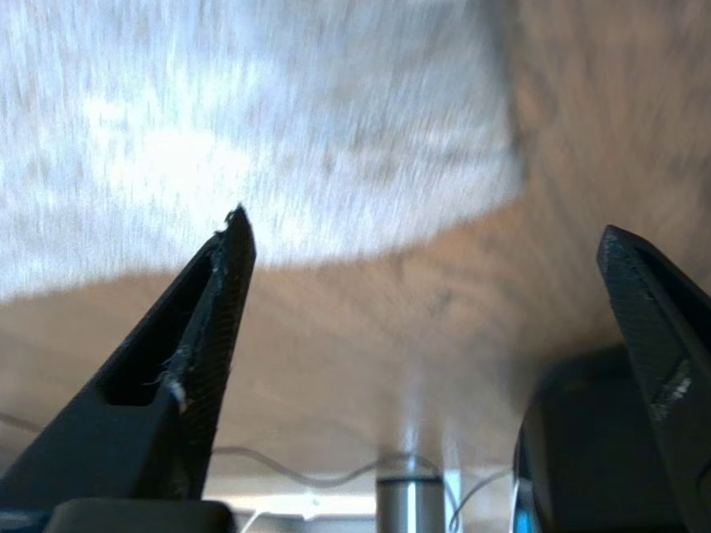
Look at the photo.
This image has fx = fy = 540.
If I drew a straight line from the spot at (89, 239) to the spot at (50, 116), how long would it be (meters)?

0.109 meters.

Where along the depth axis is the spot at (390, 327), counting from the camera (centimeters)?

48.6 centimeters.

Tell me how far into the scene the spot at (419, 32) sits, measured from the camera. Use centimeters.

19.6 centimeters.

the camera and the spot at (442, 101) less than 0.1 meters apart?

No.

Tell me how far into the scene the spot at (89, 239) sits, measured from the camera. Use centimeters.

33.4 centimeters.

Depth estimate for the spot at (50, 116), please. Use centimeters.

24.2 centimeters.

